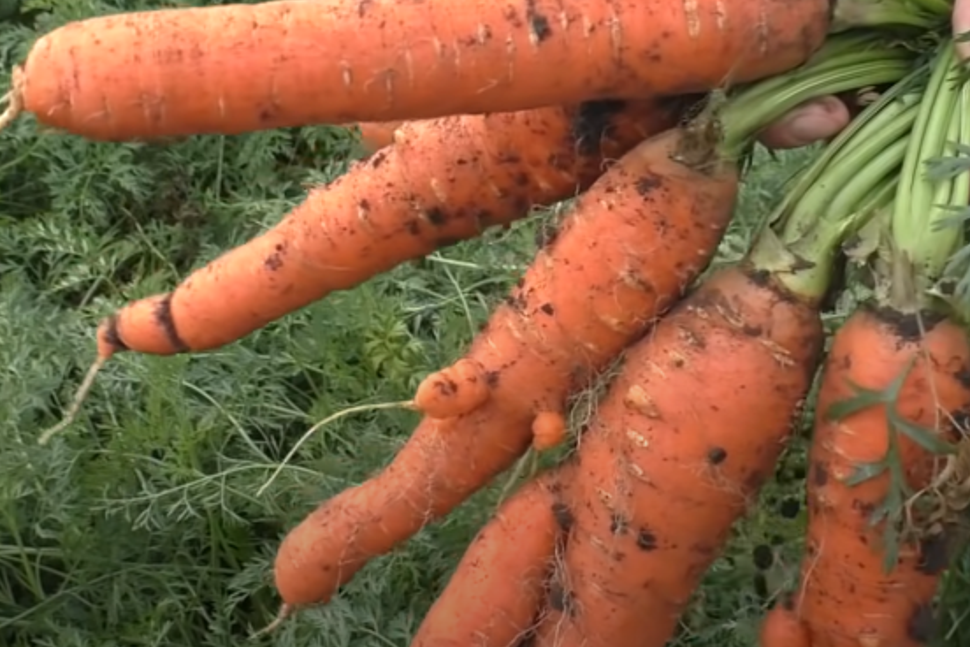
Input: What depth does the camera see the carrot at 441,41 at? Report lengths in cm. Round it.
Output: Around 46 cm.
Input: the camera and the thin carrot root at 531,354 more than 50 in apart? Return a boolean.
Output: false
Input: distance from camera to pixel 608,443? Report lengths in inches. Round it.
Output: Around 20 in.
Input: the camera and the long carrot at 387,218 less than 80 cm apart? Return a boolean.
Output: true
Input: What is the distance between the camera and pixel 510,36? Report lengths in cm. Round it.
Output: Maybe 46 cm.
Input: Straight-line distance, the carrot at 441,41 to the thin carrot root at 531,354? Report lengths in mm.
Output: About 98 mm.
